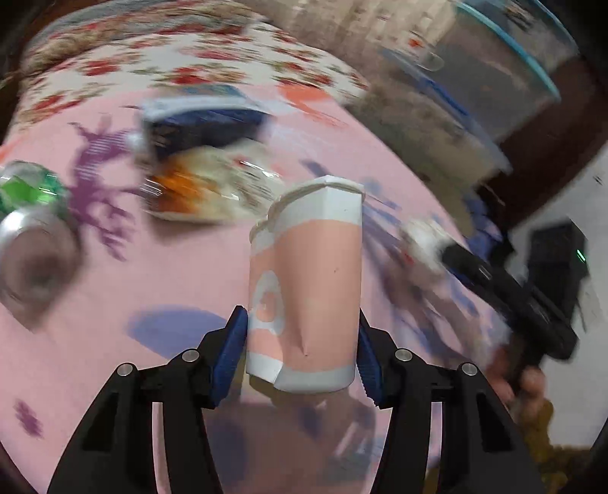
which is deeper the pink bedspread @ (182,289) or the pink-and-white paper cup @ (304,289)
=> pink bedspread
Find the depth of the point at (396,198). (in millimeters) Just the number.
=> 298
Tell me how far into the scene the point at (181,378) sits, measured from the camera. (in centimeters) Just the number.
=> 6.2
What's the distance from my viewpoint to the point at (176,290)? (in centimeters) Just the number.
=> 12.9
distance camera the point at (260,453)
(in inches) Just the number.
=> 3.9
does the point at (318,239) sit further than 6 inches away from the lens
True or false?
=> false
